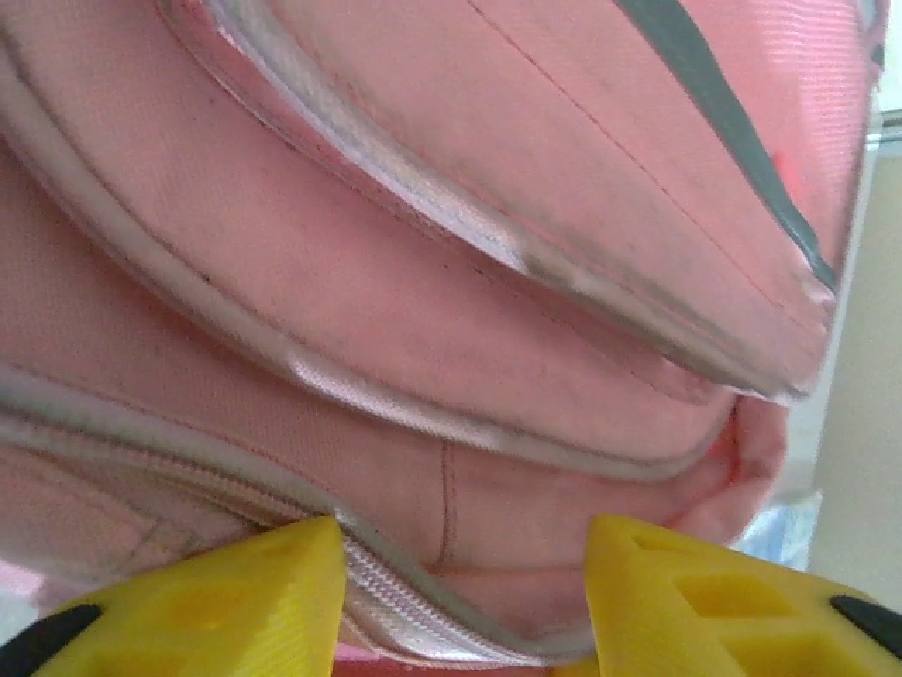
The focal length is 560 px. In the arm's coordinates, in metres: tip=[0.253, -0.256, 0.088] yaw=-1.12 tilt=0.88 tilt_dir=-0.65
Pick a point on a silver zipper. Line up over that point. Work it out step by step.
Silver zipper: at (388, 600)
Where the gripper would land: (412, 519)
Gap right in the picture: about -0.011 m
Gap up in the picture: about -0.008 m
Picture right, in the arm's axes = (cos(yaw), sin(yaw)) = (cos(-1.12), sin(-1.12)) = (0.436, -0.900)
Picture up, in the arm's axes = (-sin(yaw), cos(yaw)) = (0.900, 0.436)
Move = gap right * picture right + gap up * picture up = -0.011 * (0.436, -0.900) + (-0.008) * (0.900, 0.436) = (-0.012, 0.006) m
Target = tip + move = (0.253, -0.256) + (-0.012, 0.006) = (0.241, -0.250) m
Distance to move = sqrt((-0.012)^2 + 0.006^2) = 0.013 m
Lined up to begin with (within 0.02 m)? 0.013 < 0.02, so yes
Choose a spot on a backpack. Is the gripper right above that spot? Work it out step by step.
Backpack: at (465, 282)
Where the gripper would land: (412, 519)
Gap right in the picture: about 0.016 m
Gap up in the picture: about 0.043 m
Picture right, in the arm's axes = (cos(yaw), sin(yaw)) = (cos(-1.12), sin(-1.12)) = (0.436, -0.900)
Picture up, in the arm's axes = (-sin(yaw), cos(yaw)) = (0.900, 0.436)
Move = gap right * picture right + gap up * picture up = 0.016 * (0.436, -0.900) + 0.043 * (0.900, 0.436) = (0.046, 0.004) m
Target = tip + move = (0.253, -0.256) + (0.046, 0.004) = (0.299, -0.252) m
Distance to move = sqrt(0.046^2 + 0.004^2) = 0.046 m
Lined up (within 0.02 m)? 0.046 >= 0.02, so no
